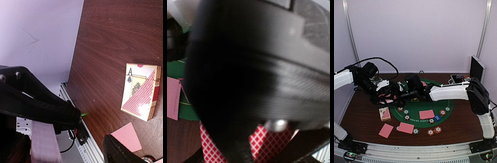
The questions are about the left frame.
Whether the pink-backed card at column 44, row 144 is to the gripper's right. no
